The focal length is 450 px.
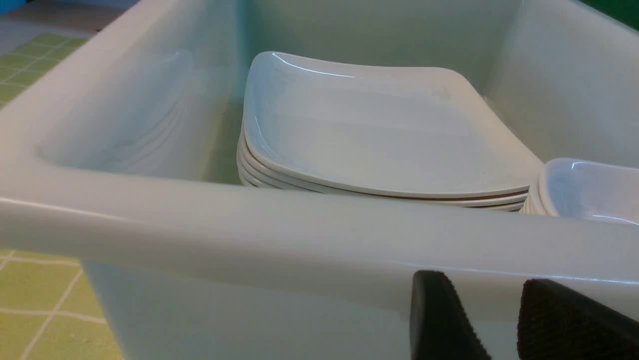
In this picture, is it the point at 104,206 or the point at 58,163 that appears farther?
the point at 58,163

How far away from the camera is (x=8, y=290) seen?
272 mm

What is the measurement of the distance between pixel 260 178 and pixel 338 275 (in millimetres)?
193

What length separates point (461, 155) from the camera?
376 millimetres

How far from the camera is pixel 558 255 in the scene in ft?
0.410

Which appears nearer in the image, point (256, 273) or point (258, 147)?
point (256, 273)

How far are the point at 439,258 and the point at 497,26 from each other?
20.49 inches

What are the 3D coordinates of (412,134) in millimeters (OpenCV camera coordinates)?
(82, -46, 401)

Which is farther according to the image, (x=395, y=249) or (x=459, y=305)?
(x=395, y=249)

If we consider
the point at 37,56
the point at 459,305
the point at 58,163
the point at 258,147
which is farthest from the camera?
the point at 37,56

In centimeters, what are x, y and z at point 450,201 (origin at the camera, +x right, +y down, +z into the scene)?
(9.0, 1.1, 31.5)

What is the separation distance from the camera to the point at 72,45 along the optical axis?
572 millimetres

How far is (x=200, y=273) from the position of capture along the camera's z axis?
12.7 centimetres

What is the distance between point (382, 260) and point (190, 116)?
0.769 feet

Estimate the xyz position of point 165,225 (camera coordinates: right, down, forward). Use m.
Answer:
(-0.042, 0.011, 0.123)

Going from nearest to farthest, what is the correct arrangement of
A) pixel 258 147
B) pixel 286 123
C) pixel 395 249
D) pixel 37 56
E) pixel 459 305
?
pixel 459 305 → pixel 395 249 → pixel 258 147 → pixel 286 123 → pixel 37 56

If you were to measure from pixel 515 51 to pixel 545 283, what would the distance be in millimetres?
514

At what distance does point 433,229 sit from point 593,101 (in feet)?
1.157

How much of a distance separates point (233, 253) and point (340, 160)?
0.755ft

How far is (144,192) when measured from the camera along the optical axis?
0.133 metres

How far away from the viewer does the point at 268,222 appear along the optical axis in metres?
0.127

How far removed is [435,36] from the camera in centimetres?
55.8

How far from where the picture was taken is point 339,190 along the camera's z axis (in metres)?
0.302
